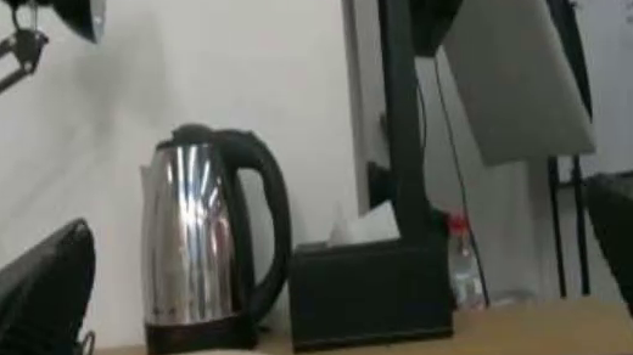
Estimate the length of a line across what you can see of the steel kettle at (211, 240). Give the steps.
True size ≈ 19.5 cm
Opposite edges: (143, 240), (290, 240)
Apparent size = 290 − 143 = 147 px
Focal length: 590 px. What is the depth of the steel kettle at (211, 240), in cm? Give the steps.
Distance = focal length × true size ÷ apparent size = 590 × 19.5 ÷ 147 = 78.3 cm
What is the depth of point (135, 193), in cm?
93.6
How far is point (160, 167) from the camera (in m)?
0.792
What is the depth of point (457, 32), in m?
1.969
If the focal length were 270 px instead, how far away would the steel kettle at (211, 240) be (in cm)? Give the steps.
Distance = focal length × true size ÷ apparent size = 270 × 19.5 ÷ 147 = 35.8 cm
